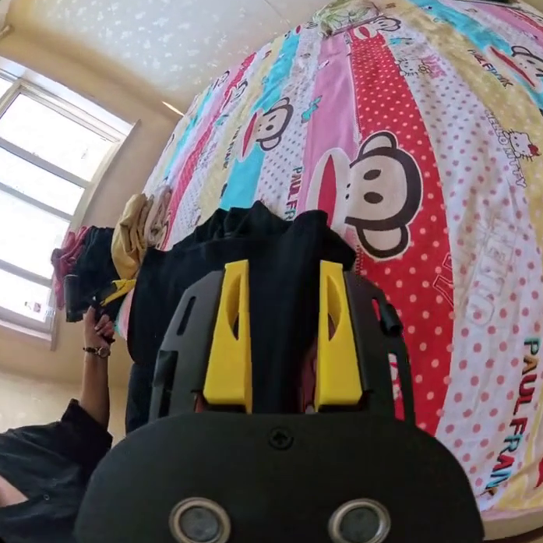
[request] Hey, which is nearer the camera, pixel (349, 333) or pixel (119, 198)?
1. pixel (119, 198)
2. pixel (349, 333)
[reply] 2
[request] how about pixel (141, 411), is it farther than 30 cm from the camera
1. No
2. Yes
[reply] 2
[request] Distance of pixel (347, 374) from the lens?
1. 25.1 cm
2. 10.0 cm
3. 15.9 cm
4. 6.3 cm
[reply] 4
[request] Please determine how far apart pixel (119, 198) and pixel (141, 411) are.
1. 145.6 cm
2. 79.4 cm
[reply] 1
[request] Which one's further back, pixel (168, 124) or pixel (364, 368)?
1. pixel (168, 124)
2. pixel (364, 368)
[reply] 1
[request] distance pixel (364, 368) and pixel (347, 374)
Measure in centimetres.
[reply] 0.6 cm
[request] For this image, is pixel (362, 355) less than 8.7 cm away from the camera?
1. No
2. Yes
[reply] 2
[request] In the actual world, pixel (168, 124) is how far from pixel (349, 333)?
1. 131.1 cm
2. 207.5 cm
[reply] 2
